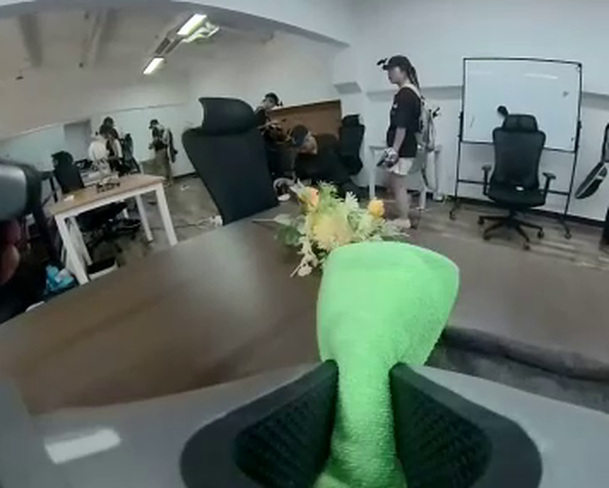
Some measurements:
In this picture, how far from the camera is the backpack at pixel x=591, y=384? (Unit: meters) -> approximately 0.09 metres
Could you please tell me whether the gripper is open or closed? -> The gripper is closed around a green cloth.
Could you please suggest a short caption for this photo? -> Gripper holding a green cloth
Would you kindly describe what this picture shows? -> A gripper holds a bright green cloth over a brown table with a flower arrangement, while several people, office chairs and a whiteboard are visible in the room behind.
